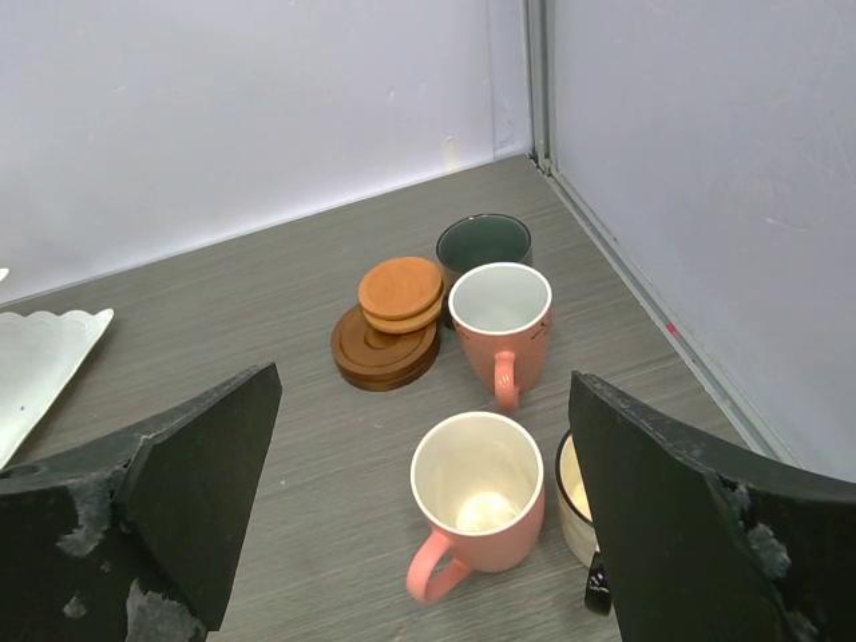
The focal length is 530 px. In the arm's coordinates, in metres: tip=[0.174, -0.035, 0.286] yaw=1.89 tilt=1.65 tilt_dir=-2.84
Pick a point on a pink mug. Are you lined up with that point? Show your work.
Pink mug: pixel (476, 468)
Going straight down, the gripper lands at: (514, 637)
Error right in the picture: about -0.011 m
Error up in the picture: about 0.097 m
Picture right, in the arm's axes = (cos(yaw), sin(yaw)) = (cos(1.89), sin(1.89)) = (-0.314, 0.949)
Picture up, in the arm's axes = (-sin(yaw), cos(yaw)) = (-0.949, -0.314)
Move = error right * picture right + error up * picture up = -0.011 * (-0.314, 0.949) + 0.097 * (-0.949, -0.314) = (-0.089, -0.041) m
New position = tip + move = (0.174, -0.035) + (-0.089, -0.041) = (0.085, -0.076) m
Distance to move = sqrt((-0.089)^2 + (-0.041)^2) = 0.098 m
Lined up (within 0.02 m)? 0.098 >= 0.02, so no
